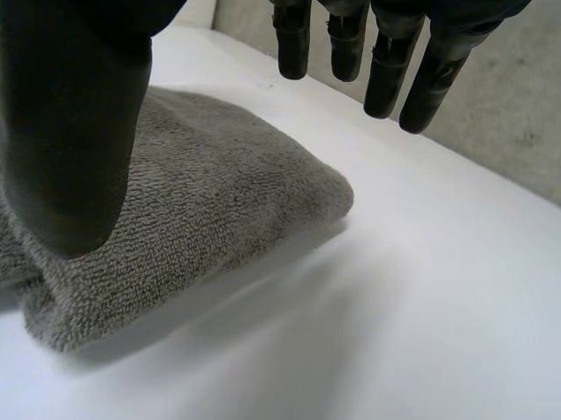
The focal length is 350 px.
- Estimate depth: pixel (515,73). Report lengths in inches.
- ~22 in
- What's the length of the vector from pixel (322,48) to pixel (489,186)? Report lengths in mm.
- ~444 mm
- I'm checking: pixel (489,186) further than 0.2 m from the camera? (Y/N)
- Y
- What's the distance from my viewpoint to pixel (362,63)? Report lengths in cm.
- ~70 cm
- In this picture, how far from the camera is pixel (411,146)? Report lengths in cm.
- ~59 cm
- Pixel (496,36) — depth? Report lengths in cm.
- ~55 cm
